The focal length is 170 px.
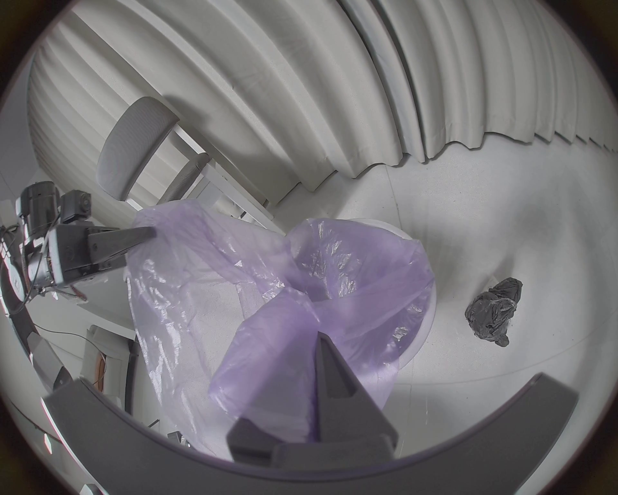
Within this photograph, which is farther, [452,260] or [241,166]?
[241,166]

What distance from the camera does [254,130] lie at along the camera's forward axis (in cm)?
60.0

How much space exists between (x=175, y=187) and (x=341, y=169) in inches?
23.62

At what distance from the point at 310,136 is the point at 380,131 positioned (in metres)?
0.28

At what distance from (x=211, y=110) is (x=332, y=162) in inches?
21.67

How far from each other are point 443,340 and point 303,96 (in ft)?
2.50

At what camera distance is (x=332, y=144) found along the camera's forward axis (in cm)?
55.6

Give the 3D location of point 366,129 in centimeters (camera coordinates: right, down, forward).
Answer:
(20.7, -41.8, 49.5)

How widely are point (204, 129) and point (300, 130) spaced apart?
38.5cm

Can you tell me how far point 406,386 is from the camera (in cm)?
25.9

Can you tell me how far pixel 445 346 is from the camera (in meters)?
0.26

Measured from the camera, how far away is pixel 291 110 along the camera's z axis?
50.1cm

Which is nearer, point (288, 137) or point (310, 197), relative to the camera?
point (288, 137)

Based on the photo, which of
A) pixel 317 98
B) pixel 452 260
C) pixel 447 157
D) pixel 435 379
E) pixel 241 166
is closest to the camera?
pixel 435 379

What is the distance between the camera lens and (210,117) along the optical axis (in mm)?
486

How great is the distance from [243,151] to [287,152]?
0.684 feet

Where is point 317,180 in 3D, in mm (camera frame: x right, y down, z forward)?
(40, -303, 725)

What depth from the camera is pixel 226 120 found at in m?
0.52

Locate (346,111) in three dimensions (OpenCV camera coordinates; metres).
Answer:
(0.129, -0.456, 0.454)

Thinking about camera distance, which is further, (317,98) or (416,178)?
(416,178)

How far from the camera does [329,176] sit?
757 mm

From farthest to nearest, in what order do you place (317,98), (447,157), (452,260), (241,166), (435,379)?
(241,166) > (447,157) > (317,98) > (452,260) > (435,379)

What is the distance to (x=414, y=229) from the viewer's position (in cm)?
42.6
